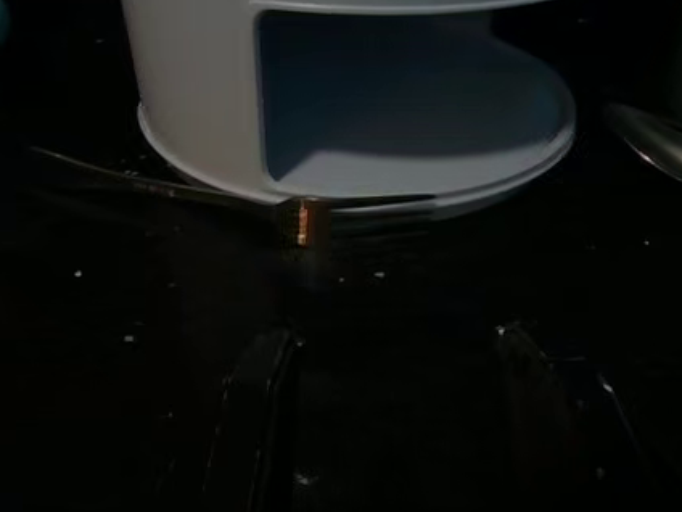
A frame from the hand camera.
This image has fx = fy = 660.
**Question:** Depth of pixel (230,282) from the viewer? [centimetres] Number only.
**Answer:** 25.2

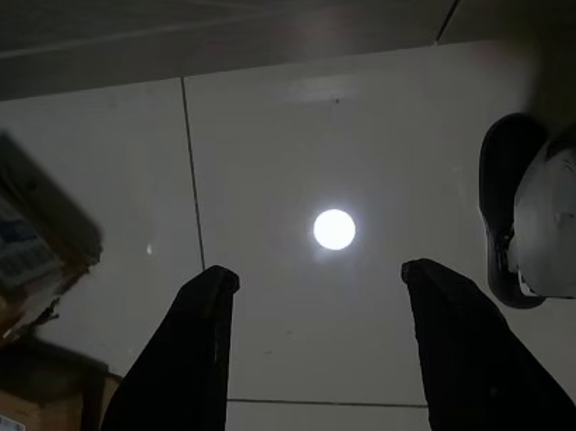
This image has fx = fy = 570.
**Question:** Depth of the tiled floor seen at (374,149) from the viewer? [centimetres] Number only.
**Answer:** 62.0

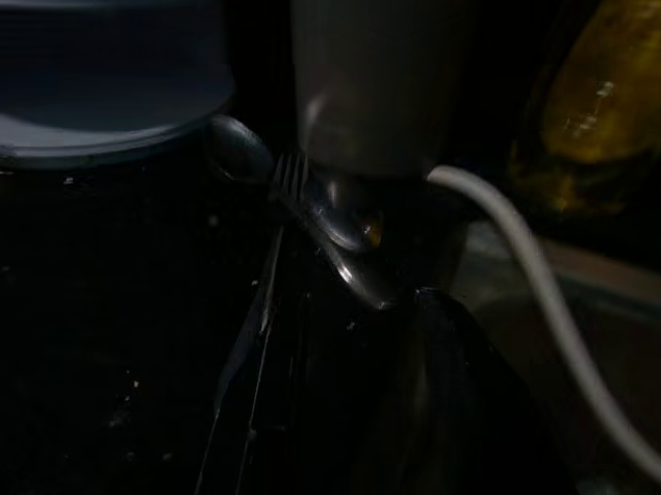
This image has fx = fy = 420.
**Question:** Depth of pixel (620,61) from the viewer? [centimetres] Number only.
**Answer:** 23.7

